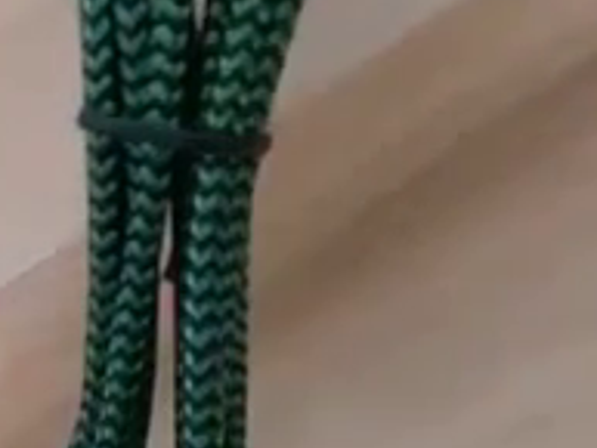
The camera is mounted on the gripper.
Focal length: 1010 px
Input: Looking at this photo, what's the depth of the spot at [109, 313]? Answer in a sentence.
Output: Relative to the camera, the spot at [109, 313] sits at a depth of 10.0 centimetres.
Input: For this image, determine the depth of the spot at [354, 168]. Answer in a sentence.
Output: Looking through the camera, the spot at [354, 168] is about 13.5 centimetres away.
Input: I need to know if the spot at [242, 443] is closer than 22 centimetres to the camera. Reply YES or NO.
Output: YES.
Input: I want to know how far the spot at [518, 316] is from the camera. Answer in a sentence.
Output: The range from the camera to the spot at [518, 316] is 13.7 centimetres.
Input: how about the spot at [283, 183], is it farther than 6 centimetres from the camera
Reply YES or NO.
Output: YES.
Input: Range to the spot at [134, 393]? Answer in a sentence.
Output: From the lens, the spot at [134, 393] is about 10.1 centimetres away.
